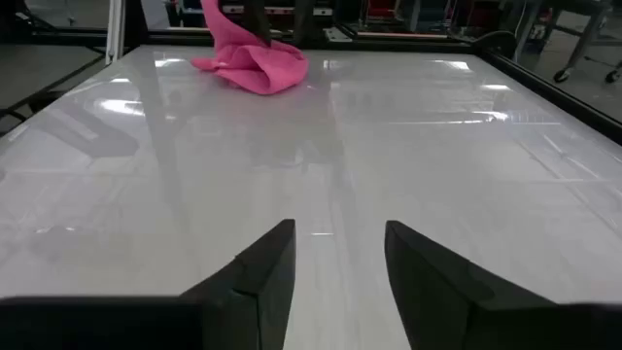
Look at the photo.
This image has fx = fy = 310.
The lateral correction needed for the small bright pink looped-pile towel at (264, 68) is to the left.
Measured along the approach axis, the fingertips are short of the small bright pink looped-pile towel by 0.38 m.
To line up on the small bright pink looped-pile towel, the camera view shows the gripper should go up.
